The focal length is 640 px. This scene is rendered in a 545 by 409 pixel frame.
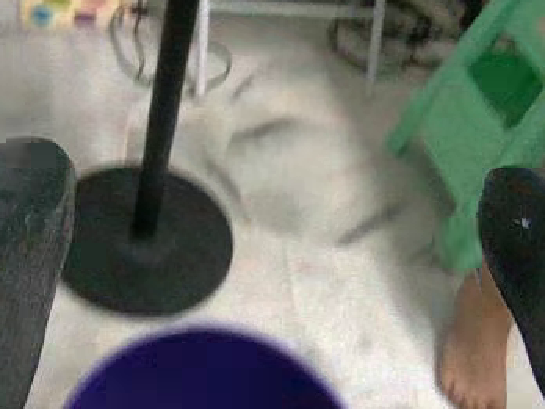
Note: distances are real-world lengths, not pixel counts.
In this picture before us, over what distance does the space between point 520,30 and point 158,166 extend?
2.022 ft

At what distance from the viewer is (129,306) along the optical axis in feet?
2.927

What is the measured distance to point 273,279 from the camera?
3.320 ft

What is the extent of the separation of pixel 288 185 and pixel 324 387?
0.587 meters

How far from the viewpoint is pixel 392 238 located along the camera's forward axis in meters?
1.141

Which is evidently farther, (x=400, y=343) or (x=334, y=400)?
(x=400, y=343)

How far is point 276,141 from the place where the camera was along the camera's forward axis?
120.7 centimetres

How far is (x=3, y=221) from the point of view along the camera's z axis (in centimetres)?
7.1

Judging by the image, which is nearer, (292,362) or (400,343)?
(292,362)

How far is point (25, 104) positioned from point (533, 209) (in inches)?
44.06

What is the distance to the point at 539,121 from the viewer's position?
3.155 feet

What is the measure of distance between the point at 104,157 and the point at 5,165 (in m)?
1.018

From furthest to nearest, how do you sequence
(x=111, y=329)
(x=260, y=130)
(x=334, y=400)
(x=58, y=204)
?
(x=260, y=130) → (x=111, y=329) → (x=334, y=400) → (x=58, y=204)

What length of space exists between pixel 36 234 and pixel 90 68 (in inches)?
46.91

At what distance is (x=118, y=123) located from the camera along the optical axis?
1.128 m

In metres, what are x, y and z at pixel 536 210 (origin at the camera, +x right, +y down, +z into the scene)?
(0.036, 0.001, 0.090)

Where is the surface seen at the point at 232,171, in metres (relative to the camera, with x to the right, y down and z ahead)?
(-0.073, -0.058, 1.127)

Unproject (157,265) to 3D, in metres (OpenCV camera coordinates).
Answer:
(-0.171, 0.090, 0.942)

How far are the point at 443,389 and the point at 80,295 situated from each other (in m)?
0.549

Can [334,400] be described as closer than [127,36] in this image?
Yes

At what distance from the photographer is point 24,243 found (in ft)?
0.244

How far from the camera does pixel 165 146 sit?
0.833 m

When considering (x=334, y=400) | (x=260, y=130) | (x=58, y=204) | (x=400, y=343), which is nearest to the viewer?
(x=58, y=204)
